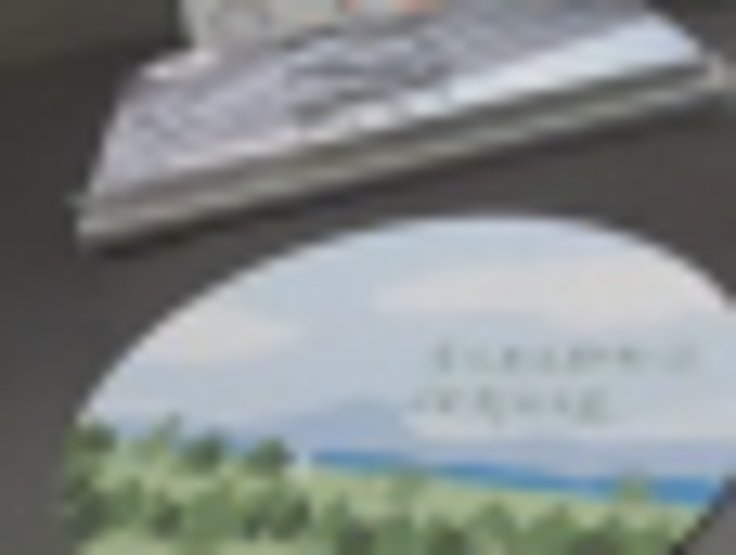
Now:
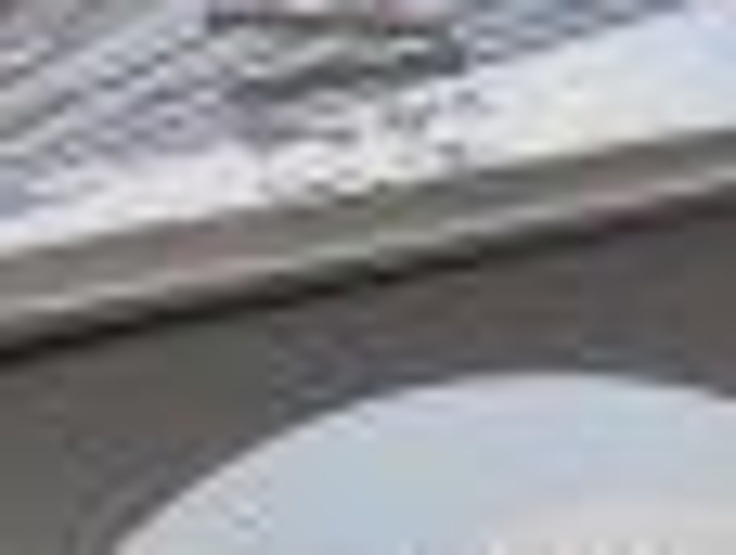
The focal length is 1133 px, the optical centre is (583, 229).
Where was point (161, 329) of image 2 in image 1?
[234, 226]
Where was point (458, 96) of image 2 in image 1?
[437, 90]
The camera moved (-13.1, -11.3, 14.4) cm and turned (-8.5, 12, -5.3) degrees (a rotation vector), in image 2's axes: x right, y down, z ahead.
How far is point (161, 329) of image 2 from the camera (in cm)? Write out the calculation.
Match in image 1: (234, 226)
Lens distortion: too large to triangulate
Depth by eye ≈ 28.4 cm
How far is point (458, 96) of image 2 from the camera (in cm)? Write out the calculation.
Match in image 1: (437, 90)
Lens distortion: small
With the camera's turn undone = (437, 90) rotated by (8.5, -12, 5.3) degrees = (199, -123)
Parallax in x = 199 - 458 = -259 px
Pixels from centre = 199 - 583 = -384 px
Depth = (focal length · move right - pixels from centre · move ahead) / parallax = (1133 · (-13.1) - (-384) · 14.4) / (-259) = (-14842.3 - (-5529.6)) / (-259) = -9312.7 / (-259) = 36.0 cm
